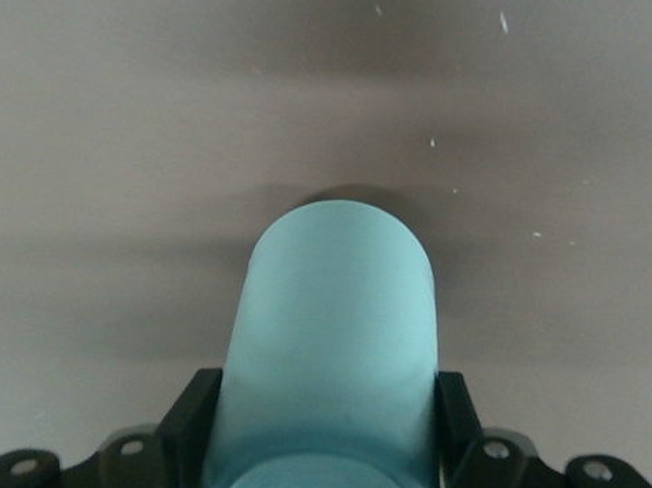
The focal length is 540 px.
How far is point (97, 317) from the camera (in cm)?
22.7
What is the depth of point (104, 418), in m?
0.25
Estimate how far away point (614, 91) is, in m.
0.18
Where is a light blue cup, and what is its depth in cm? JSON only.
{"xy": [324, 443], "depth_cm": 11.9}
